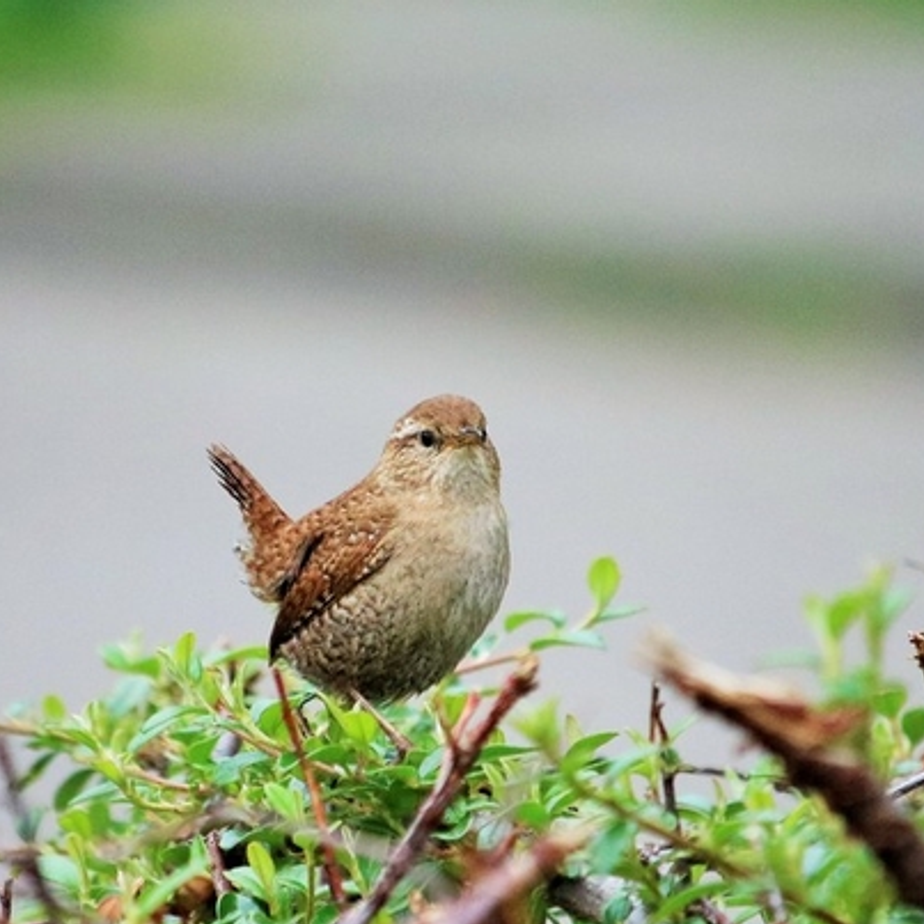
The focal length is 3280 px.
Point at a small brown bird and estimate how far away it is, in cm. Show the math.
Location: (384, 558)
Edge pixels: (292, 666), (487, 429)
Size in pixels = sqrt((487 - 292)^2 + (666 - 429)^2) = 307 px
Physical size ≈ 7.0 cm
Distance = focal length * physical size / size in pixels = 3280 * 7.0 / 307 = 74.8 cm
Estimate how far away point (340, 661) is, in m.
0.747
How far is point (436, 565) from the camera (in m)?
0.738
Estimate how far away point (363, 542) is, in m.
0.756
